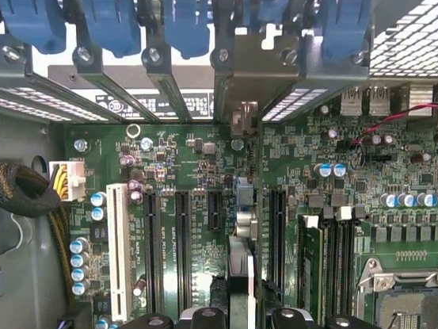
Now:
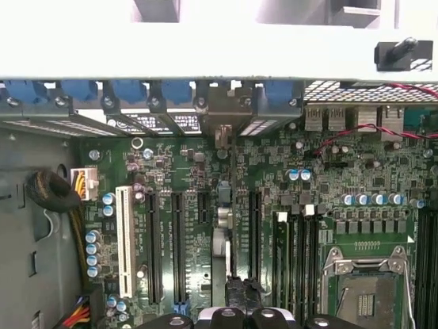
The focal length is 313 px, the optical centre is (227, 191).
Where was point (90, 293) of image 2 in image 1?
[75, 316]
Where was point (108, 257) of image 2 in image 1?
[99, 270]
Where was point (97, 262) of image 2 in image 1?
[84, 276]
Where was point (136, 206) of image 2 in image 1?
[132, 208]
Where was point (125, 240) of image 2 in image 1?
[118, 250]
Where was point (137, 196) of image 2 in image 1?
[133, 196]
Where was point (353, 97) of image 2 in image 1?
[409, 70]
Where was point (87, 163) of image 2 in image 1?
[72, 156]
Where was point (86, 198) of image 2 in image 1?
[69, 198]
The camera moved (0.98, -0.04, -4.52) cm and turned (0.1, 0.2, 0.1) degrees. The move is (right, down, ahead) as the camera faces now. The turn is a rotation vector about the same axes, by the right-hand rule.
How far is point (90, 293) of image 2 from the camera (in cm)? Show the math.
In image 1: (75, 316)
Lens distortion: small
Corrected for the turn = (75, 316) rotated by (-0.1, -0.2, -0.1) degrees = (74, 317)
Shift in y = 317 − 293 = 24 px
Pixels from centre = 317 − 191 = 126 px
Depth = (focal length × move down − pixels from centre × move ahead) ÷ shift = (313 × (-0.04) − 126 × (-4.52)) ÷ 24 = (-12.52 − (-569.52)) ÷ 24 = 557 ÷ 24 = 23.2 cm
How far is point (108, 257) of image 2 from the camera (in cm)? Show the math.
In image 1: (99, 270)
Lens distortion: small
Corrected for the turn = (99, 270) rotated by (-0.1, -0.2, -0.1) degrees = (98, 271)
Shift in y = 271 − 257 = 14 px
Pixels from centre = 271 − 191 = 80 px
Depth = (focal length × move down − pixels from centre × move ahead) ÷ shift = (313 × (-0.04) − 80 × (-4.52)) ÷ 14 = (-12.52 − (-361.6)) ÷ 14 = 349.08 ÷ 14 = 24.9 cm
